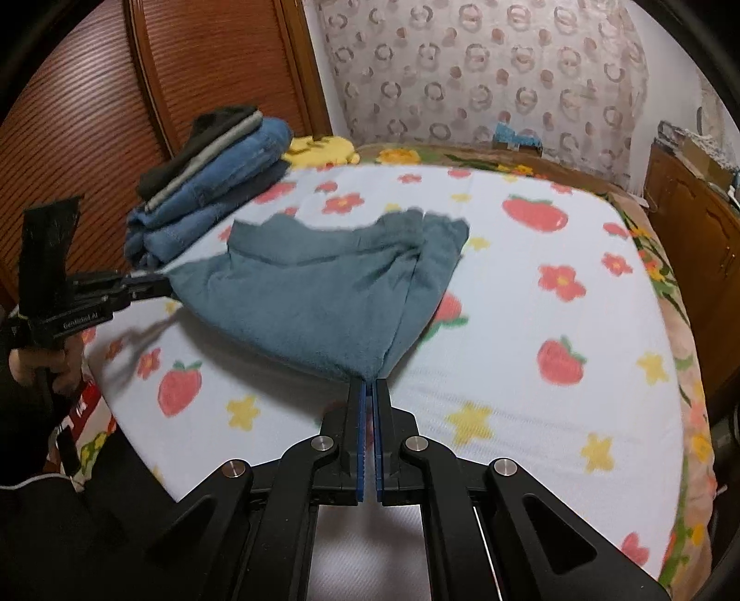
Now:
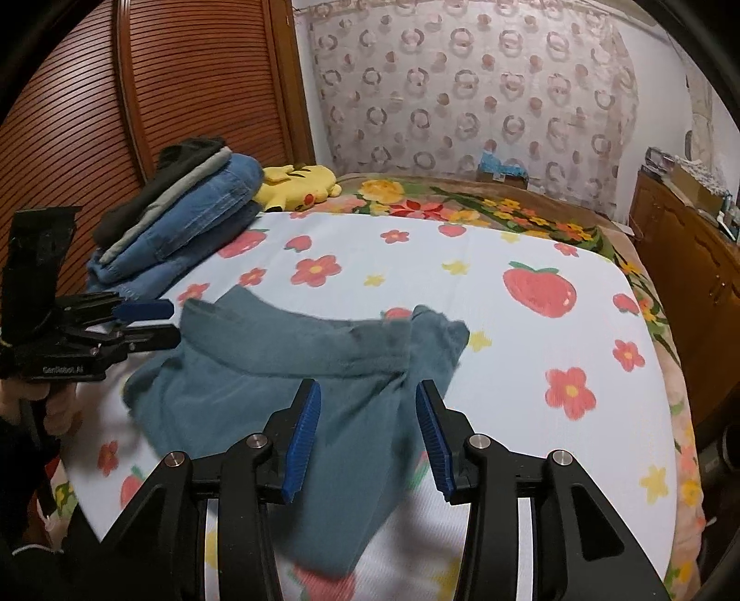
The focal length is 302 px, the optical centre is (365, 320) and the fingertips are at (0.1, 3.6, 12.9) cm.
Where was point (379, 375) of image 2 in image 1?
[398, 246]
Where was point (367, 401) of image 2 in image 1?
[390, 263]
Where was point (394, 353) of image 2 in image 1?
[410, 230]
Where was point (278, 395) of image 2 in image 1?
[314, 273]
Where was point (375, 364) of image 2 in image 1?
[395, 238]
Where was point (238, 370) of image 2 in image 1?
[279, 264]
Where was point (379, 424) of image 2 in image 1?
[399, 278]
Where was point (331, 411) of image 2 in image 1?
[362, 272]
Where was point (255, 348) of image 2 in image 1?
[293, 249]
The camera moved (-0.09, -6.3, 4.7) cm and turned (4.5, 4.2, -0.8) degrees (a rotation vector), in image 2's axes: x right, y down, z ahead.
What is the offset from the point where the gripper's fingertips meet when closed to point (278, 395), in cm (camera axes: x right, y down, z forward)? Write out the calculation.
Match in image 1: (314, 273)
Lens distortion: small
Without the rotation = (314, 273) rotated by (-4.5, -4.2, 0.8) degrees = (292, 296)
Parallax in y = 296 − 395 = -99 px
Pixels from centre = 296 − 320 = -24 px
Depth = (focal length × move down − pixels from centre × move ahead) ÷ parallax = (302 × (-6.3) − (-24) × 4.7) ÷ (-99) = (-1902.6 − (-112.8)) ÷ (-99) = -1789.8 ÷ (-99) = 18.1 cm
Right of the camera ≈ -5.5 cm
Down from the camera ≈ 4.7 cm
From the fingertips = (right, down, depth) − fingertips = (-5.5, 4.7, 18.1) − (0.1, 3.6, 12.9) = (-5.6, 1.1, 5.2) cm
Is that point where the fingertips would close? no
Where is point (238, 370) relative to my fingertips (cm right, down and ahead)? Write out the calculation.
Match in image 1: (279, 264)
Lens distortion: small
Without the rotation = (279, 264) rotated by (-4.5, -4.2, 0.8) degrees = (256, 286)
Parallax in y = 286 − 370 = -84 px
Pixels from centre = 286 − 320 = -34 px
Depth = (focal length × move down − pixels from centre × move ahead) ÷ parallax = (302 × (-6.3) − (-34) × 4.7) ÷ (-84) = (-1902.6 − (-159.8)) ÷ (-84) = -1742.8 ÷ (-84) = 20.7 cm
Right of the camera ≈ -9.4 cm
Down from the camera ≈ 3.7 cm
From the fingertips = (right, down, depth) − fingertips = (-9.4, 3.7, 20.7) − (0.1, 3.6, 12.9) = (-9.5, 0.1, 7.8) cm
Is that point where the fingertips would close? no
